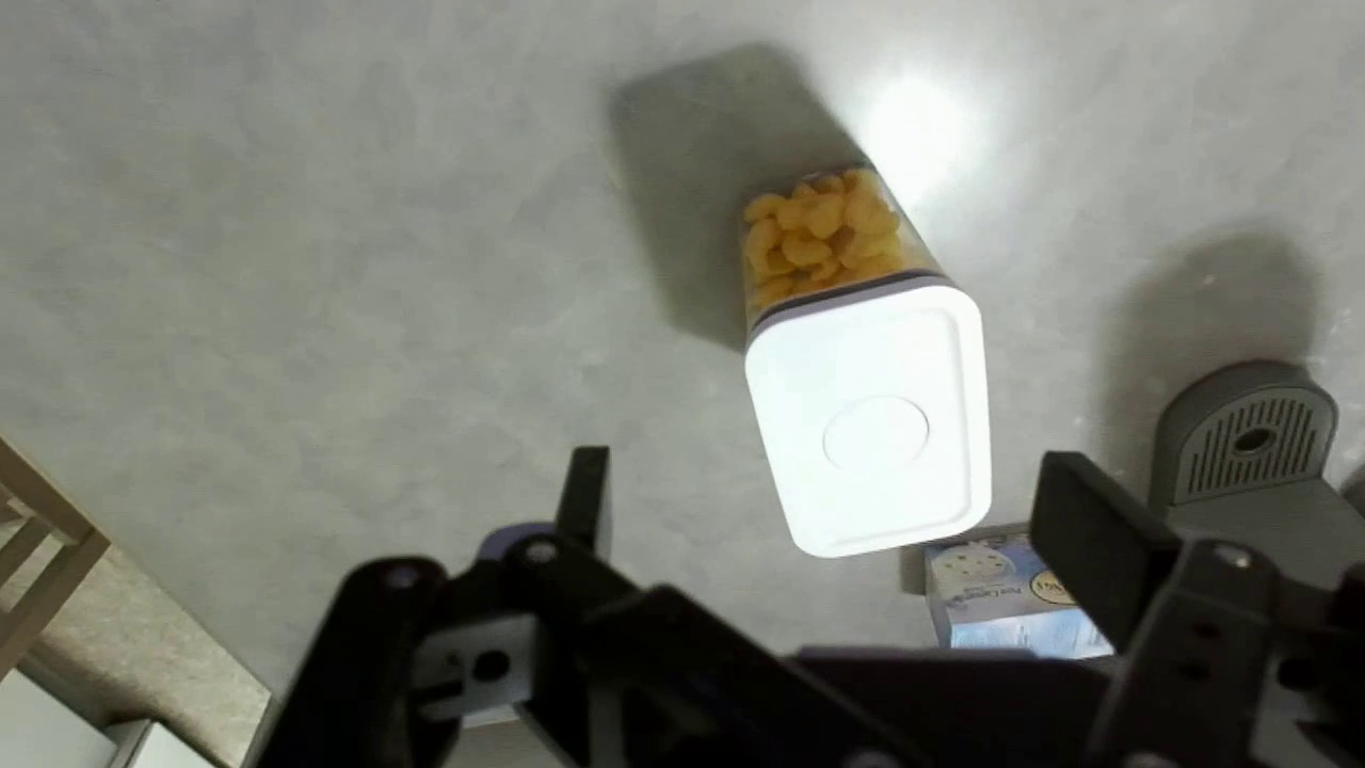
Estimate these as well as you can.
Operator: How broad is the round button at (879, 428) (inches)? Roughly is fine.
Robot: around 2in
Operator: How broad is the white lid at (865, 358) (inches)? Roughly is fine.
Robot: around 4in
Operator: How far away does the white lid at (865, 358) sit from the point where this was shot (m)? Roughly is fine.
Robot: around 0.35m
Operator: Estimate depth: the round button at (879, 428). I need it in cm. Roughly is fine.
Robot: around 38cm
